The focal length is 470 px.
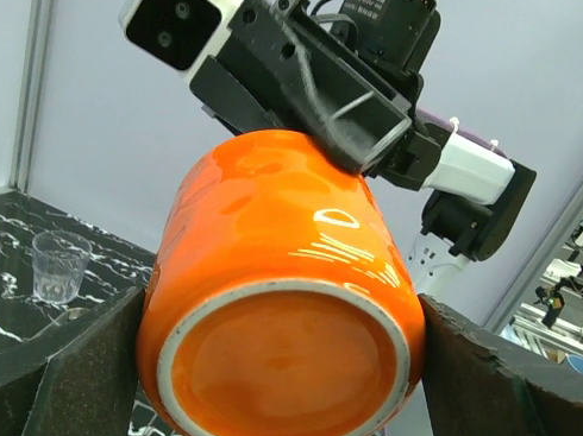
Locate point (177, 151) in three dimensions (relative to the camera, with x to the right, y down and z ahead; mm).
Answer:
(-225, -131, 924)

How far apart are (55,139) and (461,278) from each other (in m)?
0.87

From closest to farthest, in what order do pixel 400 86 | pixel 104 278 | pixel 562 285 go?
1. pixel 400 86
2. pixel 104 278
3. pixel 562 285

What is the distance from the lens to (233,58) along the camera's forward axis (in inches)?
9.35

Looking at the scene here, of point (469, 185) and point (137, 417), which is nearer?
point (469, 185)

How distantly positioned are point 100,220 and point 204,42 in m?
0.81

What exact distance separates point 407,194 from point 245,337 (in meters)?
0.78

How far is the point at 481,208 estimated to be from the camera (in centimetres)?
54.4

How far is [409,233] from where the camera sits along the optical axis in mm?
877

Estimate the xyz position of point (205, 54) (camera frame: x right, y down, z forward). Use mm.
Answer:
(-48, -91, 263)

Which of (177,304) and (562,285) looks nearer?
(177,304)

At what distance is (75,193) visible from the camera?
1.00 meters

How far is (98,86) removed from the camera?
92.0 centimetres

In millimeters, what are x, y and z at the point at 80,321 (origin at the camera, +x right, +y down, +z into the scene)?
(-50, 25, 108)

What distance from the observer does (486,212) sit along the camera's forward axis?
1.775 ft

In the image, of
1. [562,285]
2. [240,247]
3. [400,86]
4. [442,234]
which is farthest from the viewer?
[562,285]

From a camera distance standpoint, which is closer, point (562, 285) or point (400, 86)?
point (400, 86)

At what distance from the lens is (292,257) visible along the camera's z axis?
0.355ft

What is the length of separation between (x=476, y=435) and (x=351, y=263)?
0.05 meters

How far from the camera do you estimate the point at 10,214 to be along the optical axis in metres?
0.88

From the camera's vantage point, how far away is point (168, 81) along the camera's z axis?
2.910 feet

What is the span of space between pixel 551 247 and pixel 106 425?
87.5cm

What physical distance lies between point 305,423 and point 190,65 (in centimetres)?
20.9
